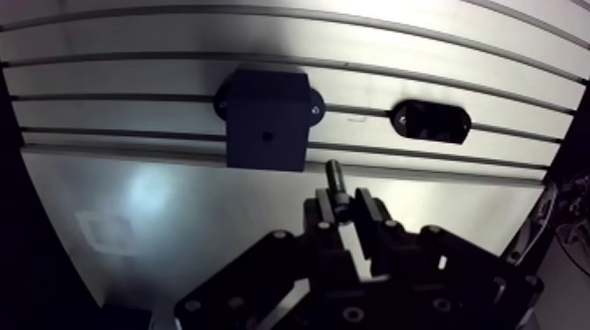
Query: From the viewpoint of this shot, is the bolt seen at (334, 175) under 0.1 m away? (Y/N)
Result: N
Query: For this photo, is the surface at (22, 156) or the surface at (245, 73) closer to the camera?
Result: the surface at (245, 73)
Query: which is nearer, the surface at (507, 195) or the surface at (150, 45)
Result: the surface at (150, 45)
Query: Please tell me the depth of the surface at (364, 57) as seen from the camera.
Result: 0.324 m
Query: I'm trying to figure out if the surface at (252, 81) or the surface at (273, 173) is closer to the camera. Which?
Result: the surface at (252, 81)
